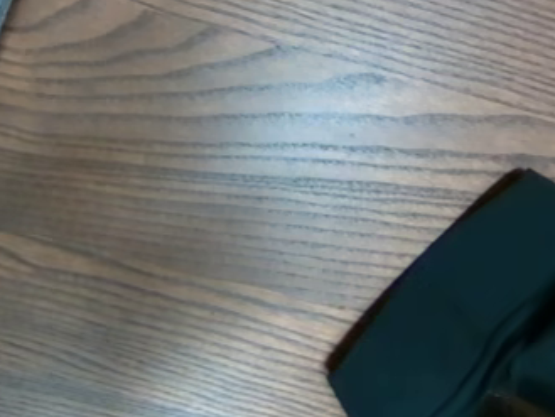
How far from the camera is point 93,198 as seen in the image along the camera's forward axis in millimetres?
264

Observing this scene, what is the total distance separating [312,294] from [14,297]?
0.500 ft

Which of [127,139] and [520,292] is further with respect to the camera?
[520,292]

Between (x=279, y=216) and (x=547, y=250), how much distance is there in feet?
0.455

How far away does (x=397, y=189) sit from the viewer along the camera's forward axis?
0.941ft

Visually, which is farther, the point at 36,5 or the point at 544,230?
the point at 544,230

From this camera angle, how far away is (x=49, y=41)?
25.2 cm

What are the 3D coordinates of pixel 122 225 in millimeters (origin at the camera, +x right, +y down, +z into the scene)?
(-78, 8, 267)

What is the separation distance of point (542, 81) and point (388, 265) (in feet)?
0.394

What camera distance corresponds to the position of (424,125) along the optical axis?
285 mm

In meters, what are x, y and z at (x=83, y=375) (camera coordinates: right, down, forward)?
(-0.101, 0.087, 0.274)

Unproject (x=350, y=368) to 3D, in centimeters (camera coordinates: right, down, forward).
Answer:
(3.7, 8.3, 28.8)

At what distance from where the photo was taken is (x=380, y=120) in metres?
0.281

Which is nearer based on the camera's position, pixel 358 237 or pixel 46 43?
pixel 46 43

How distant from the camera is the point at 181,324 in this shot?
27.8cm

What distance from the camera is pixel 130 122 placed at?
0.861ft

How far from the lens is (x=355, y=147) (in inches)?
11.05

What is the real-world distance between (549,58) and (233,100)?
160 mm

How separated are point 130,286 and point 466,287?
0.172 metres

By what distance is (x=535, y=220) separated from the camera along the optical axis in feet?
0.964

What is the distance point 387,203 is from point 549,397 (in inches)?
5.18
